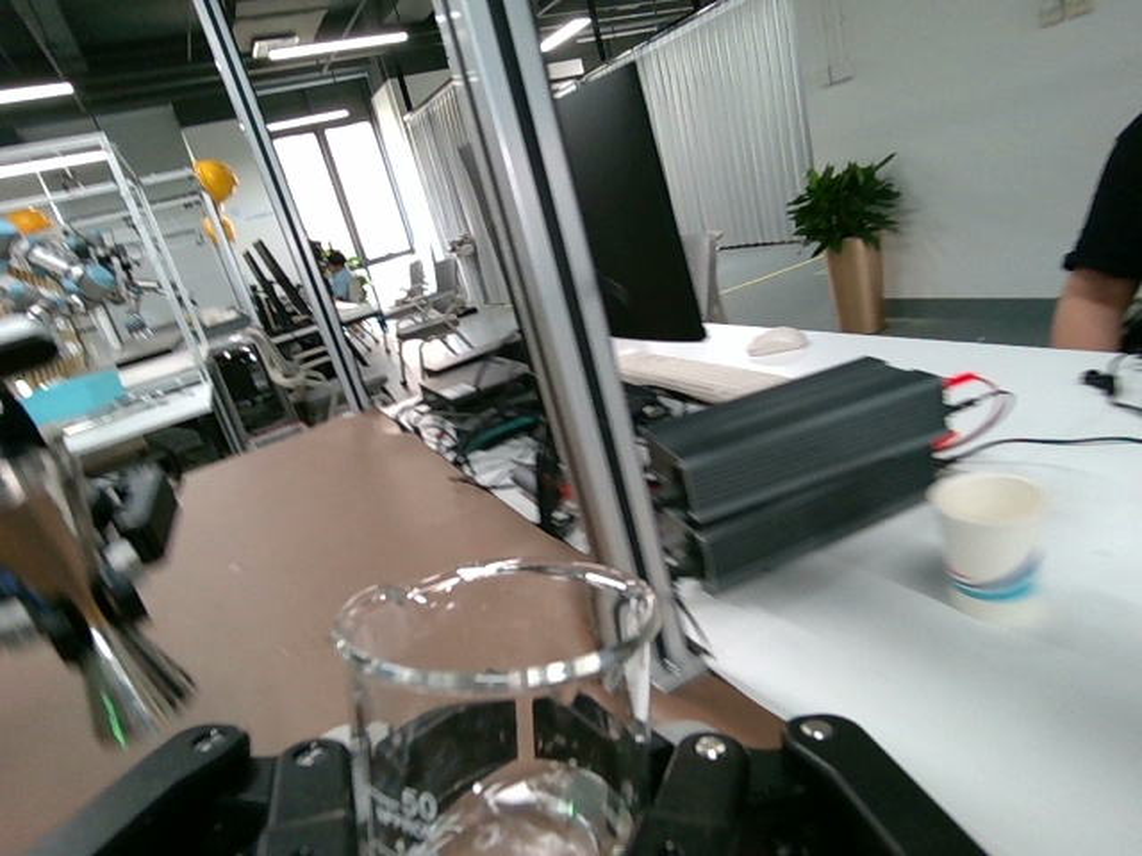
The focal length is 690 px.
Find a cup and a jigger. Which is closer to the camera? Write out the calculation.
Cup: at (502, 676), depth ≈ 10.5 cm
Jigger: at (41, 539), depth ≈ 35.7 cm
Compare the depths: 10.5 < 35.7
Closer to the camera: cup
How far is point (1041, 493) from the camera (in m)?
0.454
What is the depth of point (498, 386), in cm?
125.5
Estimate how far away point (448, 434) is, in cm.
117.2
